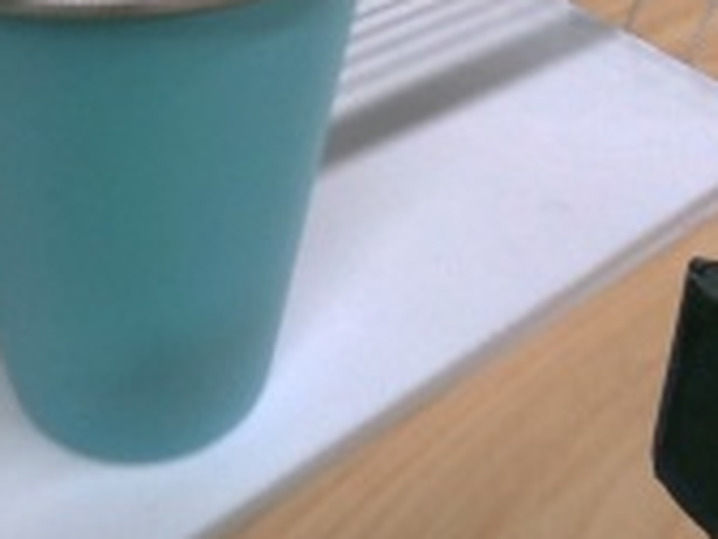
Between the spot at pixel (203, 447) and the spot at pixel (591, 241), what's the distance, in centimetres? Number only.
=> 13.8
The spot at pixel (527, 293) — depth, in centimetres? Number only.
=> 26.5
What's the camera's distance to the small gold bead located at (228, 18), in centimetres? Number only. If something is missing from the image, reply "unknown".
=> unknown
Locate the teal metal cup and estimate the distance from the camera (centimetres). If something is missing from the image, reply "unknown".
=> (108, 130), 13.0 cm
